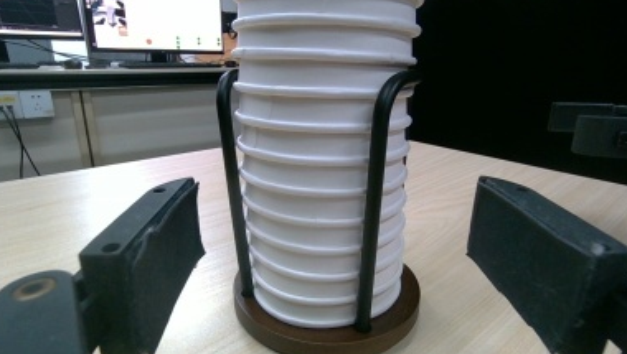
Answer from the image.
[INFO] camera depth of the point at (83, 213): 323 mm
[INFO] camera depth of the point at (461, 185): 425 mm
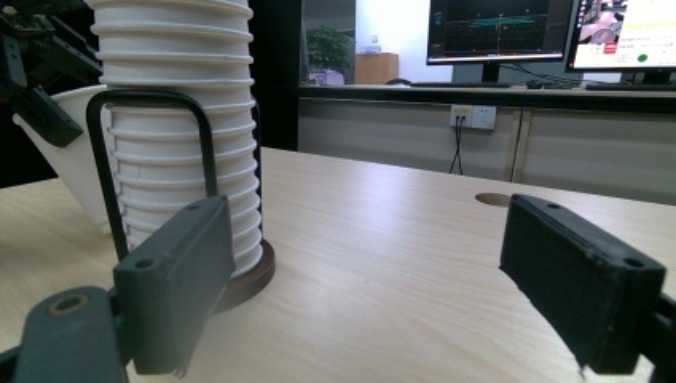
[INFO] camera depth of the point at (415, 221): 349 mm
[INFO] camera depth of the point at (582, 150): 1196 mm
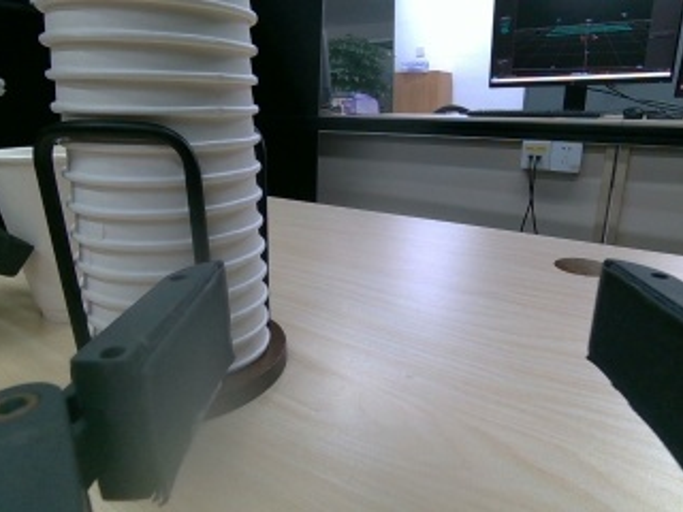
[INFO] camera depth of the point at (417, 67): 4722 mm
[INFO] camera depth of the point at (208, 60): 189 mm
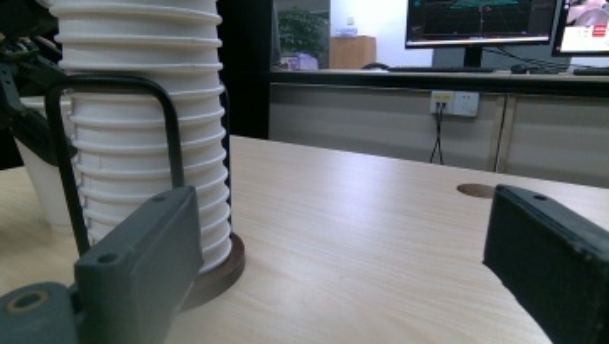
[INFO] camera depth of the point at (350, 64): 4864 mm
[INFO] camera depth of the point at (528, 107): 1233 mm
